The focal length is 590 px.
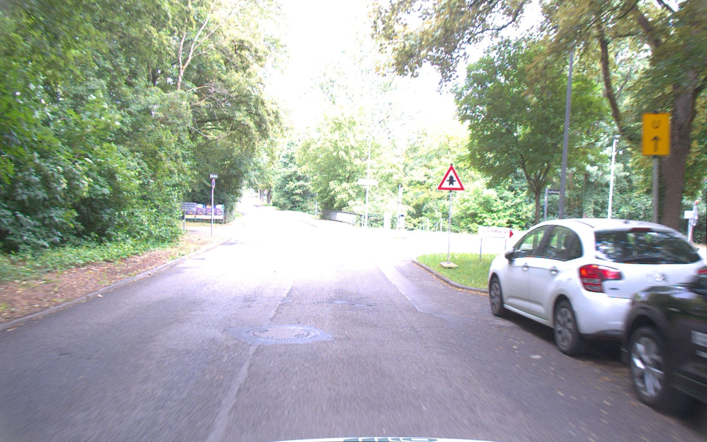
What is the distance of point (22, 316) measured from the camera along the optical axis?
8248 mm

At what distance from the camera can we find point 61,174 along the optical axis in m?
13.6

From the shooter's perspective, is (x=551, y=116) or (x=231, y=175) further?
(x=231, y=175)

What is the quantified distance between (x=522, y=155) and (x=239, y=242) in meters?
12.8

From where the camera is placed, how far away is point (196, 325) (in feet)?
25.8

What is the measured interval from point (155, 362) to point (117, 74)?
42.5ft

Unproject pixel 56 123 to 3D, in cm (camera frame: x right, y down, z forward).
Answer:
(-714, -211, 1404)

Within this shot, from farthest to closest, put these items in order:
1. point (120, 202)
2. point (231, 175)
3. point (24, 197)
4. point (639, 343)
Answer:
point (231, 175) → point (120, 202) → point (24, 197) → point (639, 343)

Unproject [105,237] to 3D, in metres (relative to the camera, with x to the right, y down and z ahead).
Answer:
(-6.84, 0.52, 16.03)

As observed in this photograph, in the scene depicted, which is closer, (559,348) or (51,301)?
(559,348)

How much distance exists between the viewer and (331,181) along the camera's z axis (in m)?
59.7

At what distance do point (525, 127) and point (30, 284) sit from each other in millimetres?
18988

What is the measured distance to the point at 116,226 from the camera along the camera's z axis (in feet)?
53.6

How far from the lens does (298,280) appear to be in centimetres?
1359

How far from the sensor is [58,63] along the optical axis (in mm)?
10657

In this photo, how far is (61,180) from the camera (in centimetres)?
1279

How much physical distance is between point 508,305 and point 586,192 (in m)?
39.7

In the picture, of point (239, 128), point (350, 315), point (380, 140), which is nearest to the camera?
point (350, 315)

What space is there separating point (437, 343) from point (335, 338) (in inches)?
48.5

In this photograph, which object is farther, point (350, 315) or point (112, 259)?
point (112, 259)

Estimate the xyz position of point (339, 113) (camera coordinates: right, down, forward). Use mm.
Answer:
(-1886, -9425, 56604)

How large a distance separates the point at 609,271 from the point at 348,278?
27.6 feet

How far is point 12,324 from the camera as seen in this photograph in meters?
7.72
